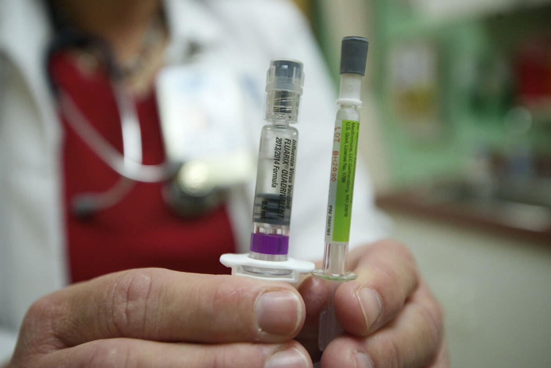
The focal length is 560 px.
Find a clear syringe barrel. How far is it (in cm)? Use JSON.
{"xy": [277, 161], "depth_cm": 15.5}
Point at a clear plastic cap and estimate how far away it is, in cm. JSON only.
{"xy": [284, 89], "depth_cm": 15.3}
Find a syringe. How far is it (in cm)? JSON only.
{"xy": [341, 180], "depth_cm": 15.6}
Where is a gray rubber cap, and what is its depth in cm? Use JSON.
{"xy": [353, 55], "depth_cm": 15.2}
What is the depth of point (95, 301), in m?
0.16
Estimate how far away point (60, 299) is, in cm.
16.7
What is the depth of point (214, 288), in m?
0.15
